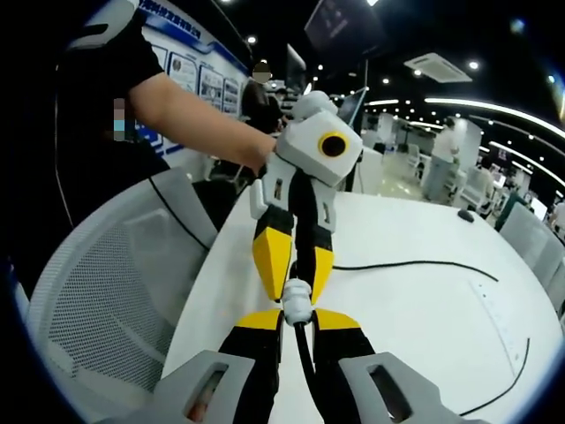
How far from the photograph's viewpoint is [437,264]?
0.323 m

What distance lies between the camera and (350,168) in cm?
18.9

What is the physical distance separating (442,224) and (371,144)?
2336 millimetres

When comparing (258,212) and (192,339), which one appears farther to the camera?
(192,339)

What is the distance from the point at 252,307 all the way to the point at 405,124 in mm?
5833

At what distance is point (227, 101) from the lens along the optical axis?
8.952ft

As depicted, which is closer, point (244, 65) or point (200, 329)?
point (200, 329)

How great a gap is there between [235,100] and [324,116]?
148.71 inches

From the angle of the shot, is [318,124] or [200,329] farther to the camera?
[200,329]

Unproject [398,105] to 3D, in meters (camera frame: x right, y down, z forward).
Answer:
(3.067, -3.176, 3.869)

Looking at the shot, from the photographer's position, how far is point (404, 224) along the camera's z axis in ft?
1.559

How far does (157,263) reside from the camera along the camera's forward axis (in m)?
0.231

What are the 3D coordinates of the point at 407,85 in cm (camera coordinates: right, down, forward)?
(291.8, -329.7, 302.3)

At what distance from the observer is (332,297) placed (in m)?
0.265

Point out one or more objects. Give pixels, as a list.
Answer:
- thin black cable (305, 349)
- white mesh chair (115, 265)

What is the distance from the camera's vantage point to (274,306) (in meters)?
0.246

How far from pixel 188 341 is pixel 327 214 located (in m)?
0.234

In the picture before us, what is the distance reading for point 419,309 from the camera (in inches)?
9.02
